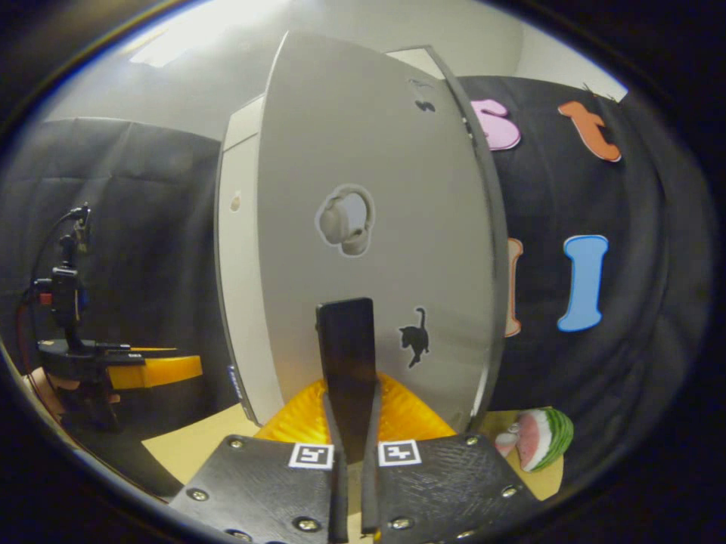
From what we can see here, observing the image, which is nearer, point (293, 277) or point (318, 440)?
point (318, 440)

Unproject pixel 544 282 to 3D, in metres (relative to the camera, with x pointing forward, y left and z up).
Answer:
(0.414, -0.386, -0.023)

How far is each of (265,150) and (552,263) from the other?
1.782 ft

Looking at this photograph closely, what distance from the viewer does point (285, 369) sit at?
11.3cm

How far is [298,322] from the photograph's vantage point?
0.117m

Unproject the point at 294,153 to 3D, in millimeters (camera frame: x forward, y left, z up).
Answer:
(112, 35, 72)

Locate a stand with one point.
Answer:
[64, 295]

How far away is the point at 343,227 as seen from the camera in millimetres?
129

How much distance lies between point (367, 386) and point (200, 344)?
658 millimetres

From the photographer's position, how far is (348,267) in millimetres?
131

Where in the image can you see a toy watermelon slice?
(541, 438)

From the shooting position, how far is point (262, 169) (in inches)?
4.13

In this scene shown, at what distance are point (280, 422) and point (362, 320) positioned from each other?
69 mm

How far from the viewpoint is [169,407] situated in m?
0.446

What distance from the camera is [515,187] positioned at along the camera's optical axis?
16.93 inches

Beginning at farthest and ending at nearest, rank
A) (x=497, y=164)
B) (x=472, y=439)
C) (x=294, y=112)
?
(x=497, y=164)
(x=294, y=112)
(x=472, y=439)

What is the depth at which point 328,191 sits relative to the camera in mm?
124

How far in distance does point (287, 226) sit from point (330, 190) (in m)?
0.033

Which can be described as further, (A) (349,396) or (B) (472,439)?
(A) (349,396)
